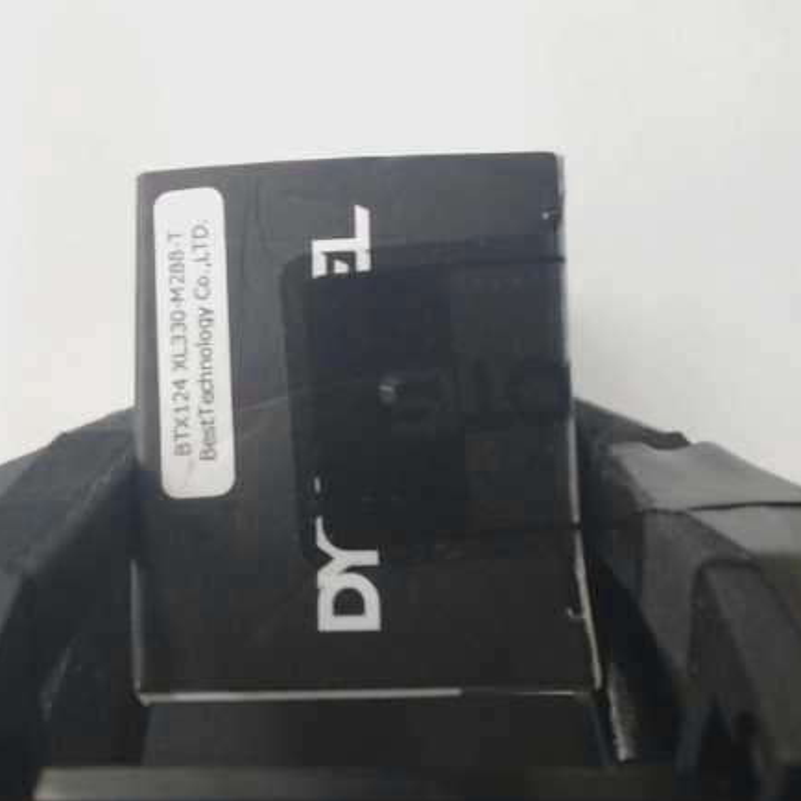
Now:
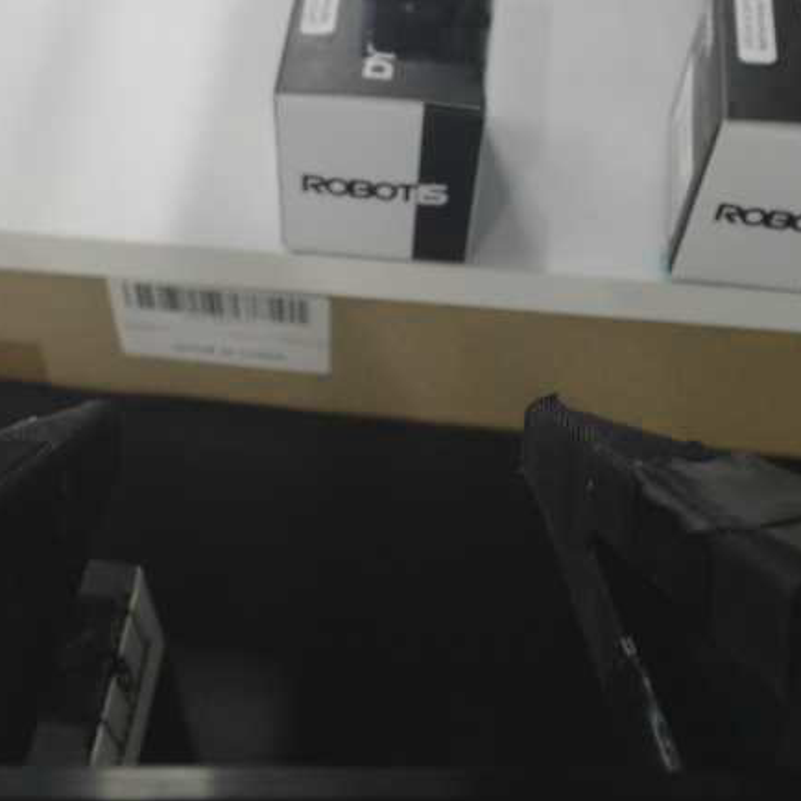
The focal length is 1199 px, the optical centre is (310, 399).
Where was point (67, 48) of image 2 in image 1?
out of view
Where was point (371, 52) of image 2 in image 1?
[312, 545]
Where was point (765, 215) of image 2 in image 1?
out of view
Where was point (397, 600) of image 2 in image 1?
out of view
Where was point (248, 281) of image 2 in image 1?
hidden
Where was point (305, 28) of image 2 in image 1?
[162, 481]
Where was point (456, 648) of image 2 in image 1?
out of view
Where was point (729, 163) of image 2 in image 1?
out of view
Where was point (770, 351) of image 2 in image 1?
out of view
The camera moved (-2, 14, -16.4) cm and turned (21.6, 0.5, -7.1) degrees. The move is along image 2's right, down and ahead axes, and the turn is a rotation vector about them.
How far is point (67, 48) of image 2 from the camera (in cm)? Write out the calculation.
Same point in image 1: out of view, so can't triangulate
Depth ≈ 35.9 cm
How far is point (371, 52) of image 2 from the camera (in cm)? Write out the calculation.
Same point in image 1: (312, 545)
Lens distortion: small
Corrected for the turn = (312, 545) rotated by (-21.6, -0.5, 7.1) degrees = (250, 1048)
Disparity in y = 1048 − 52 = 996 px
Pixels from centre = 1048 − 399 = 649 px
Depth = (focal length × move down − pixels from centre × move ahead) ÷ disparity = (1199 × 14 − 649 × (-16.4)) ÷ 996 = (16786 − (-10643.6)) ÷ 996 = 27429.6 ÷ 996 = 27.5 cm
